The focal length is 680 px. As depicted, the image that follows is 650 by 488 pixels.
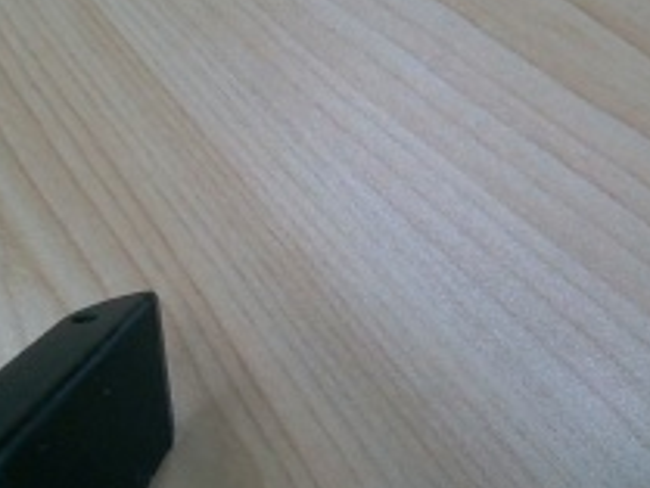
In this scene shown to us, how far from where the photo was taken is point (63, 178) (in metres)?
0.127

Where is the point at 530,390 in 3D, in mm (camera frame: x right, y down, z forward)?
(31, 22, 99)

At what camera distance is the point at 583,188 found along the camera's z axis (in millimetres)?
116

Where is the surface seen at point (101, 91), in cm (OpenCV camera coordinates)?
(-4.3, -2.9, 13.7)

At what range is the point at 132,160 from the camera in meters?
0.128

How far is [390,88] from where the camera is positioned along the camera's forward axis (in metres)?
0.131

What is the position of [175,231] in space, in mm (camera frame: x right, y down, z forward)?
(-25, -2, 119)

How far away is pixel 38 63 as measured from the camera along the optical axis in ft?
0.467

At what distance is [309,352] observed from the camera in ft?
0.346

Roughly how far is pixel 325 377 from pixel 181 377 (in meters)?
0.022

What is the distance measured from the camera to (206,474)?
9.8cm

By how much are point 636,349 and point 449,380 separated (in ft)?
0.097

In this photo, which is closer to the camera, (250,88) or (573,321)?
(573,321)

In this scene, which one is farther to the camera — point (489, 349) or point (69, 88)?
point (69, 88)

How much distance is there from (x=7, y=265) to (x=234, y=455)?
0.052 meters

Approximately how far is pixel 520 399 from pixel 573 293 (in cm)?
2.0

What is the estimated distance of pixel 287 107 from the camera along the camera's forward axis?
13.1 cm

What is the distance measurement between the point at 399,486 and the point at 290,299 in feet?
0.112

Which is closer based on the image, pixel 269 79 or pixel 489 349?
pixel 489 349

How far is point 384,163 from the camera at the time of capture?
0.122 metres
